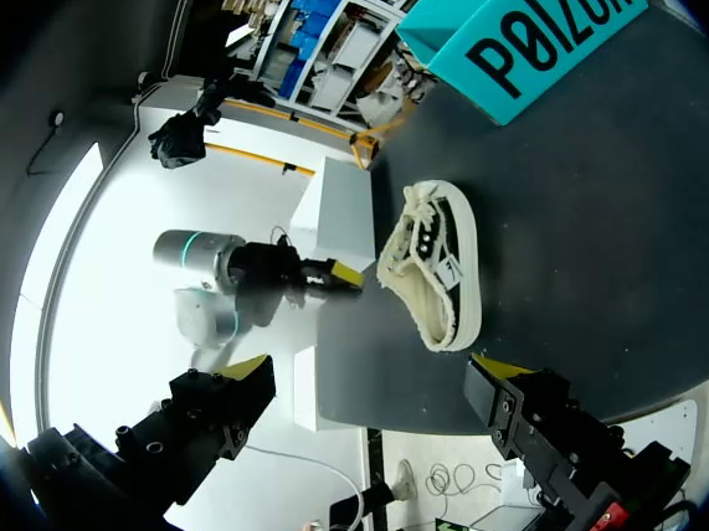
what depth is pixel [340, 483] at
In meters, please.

It's roughly 1.32 m from the lens.

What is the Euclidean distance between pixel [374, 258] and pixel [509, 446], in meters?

They're about 0.54 m apart.

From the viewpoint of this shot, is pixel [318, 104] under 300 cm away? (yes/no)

yes

